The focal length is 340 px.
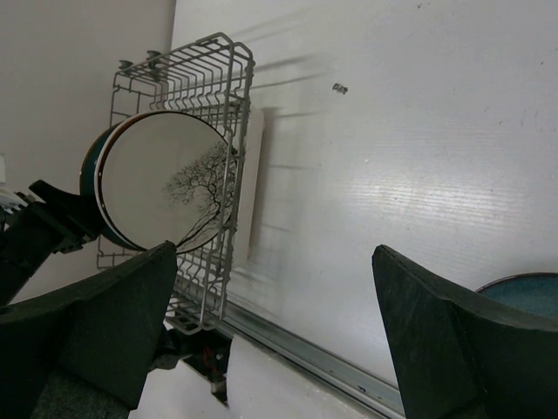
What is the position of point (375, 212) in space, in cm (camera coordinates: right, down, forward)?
(11.9, 0.7, 46.1)

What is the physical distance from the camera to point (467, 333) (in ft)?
0.23

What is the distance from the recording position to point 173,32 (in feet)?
2.84

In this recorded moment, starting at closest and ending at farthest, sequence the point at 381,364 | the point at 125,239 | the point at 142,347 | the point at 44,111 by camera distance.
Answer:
1. the point at 142,347
2. the point at 381,364
3. the point at 125,239
4. the point at 44,111

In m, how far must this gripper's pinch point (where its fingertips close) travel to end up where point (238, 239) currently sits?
0.45

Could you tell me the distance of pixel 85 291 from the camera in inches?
3.55

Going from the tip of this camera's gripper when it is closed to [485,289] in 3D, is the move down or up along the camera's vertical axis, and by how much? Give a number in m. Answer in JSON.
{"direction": "down", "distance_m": 0.065}

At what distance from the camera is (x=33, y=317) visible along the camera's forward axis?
7.0cm

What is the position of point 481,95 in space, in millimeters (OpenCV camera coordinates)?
(218, -124, 378)

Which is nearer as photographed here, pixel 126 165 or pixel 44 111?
pixel 126 165

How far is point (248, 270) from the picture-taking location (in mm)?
632

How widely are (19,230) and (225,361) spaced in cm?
41.7

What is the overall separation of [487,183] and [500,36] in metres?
0.16

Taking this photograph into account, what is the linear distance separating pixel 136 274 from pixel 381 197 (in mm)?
389

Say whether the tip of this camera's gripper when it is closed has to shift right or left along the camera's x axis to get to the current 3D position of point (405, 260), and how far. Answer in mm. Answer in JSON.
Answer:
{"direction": "right", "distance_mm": 48}

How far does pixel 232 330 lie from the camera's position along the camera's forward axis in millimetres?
649

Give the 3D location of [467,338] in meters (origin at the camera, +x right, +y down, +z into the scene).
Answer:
(0.038, 0.027, 0.071)

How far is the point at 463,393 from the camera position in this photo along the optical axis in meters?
0.07

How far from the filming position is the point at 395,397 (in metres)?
0.43

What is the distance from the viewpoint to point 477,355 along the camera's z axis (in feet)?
0.22

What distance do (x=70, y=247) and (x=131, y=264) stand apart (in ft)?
1.36

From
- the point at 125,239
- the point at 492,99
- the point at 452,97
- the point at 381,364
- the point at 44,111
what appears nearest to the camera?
the point at 492,99

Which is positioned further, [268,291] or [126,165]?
[268,291]

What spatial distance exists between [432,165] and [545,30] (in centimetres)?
16.8

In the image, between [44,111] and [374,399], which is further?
[44,111]

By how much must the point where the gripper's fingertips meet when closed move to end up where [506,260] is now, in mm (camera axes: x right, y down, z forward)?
(236, 37, 205)

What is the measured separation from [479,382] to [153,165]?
496 mm
